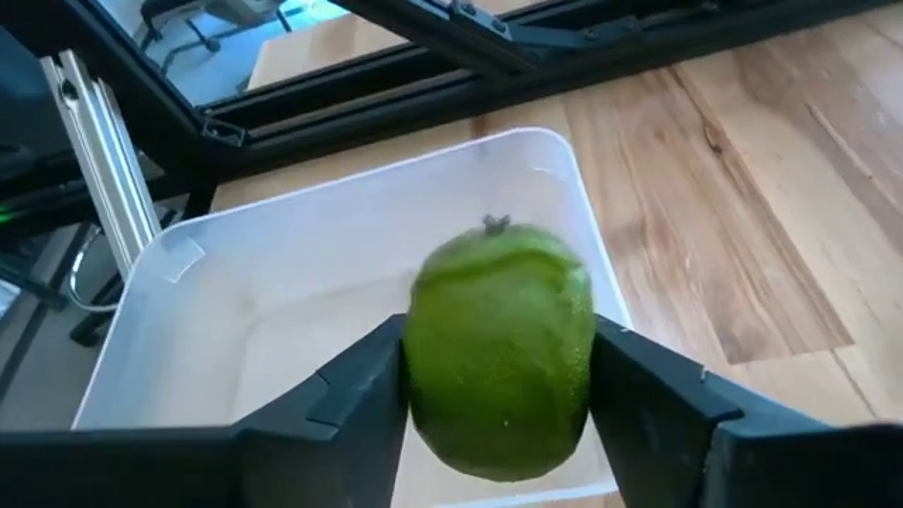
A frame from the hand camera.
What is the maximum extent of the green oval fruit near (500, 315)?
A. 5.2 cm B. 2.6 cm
A
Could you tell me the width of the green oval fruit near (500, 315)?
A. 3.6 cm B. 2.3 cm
A
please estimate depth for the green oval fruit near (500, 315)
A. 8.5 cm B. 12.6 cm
A
